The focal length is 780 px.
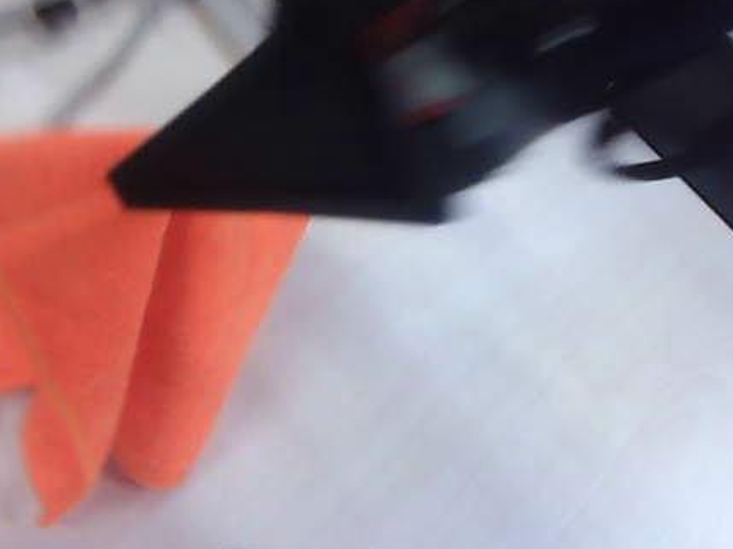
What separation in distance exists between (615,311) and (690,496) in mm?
128

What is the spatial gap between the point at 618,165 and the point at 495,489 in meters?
0.343

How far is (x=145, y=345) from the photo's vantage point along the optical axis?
303 millimetres

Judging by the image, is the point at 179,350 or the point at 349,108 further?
the point at 179,350

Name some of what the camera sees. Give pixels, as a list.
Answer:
- rag (127, 325)

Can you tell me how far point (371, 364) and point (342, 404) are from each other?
0.108ft

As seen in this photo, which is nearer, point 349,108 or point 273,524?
point 349,108

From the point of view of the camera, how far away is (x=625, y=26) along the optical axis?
0.160 metres

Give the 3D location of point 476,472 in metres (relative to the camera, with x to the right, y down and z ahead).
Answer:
(0.058, 0.105, 0.418)

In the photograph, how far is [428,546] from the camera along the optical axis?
15.02 inches

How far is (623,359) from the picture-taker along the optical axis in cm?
52.4

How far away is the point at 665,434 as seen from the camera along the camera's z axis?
1.647 feet

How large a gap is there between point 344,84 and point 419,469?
281 mm

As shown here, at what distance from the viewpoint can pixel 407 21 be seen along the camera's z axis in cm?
13.9

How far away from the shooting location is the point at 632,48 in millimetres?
164

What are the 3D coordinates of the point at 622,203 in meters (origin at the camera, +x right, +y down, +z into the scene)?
(0.202, -0.057, 0.627)

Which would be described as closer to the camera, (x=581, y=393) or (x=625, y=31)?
(x=625, y=31)

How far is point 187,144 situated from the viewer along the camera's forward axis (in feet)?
0.583
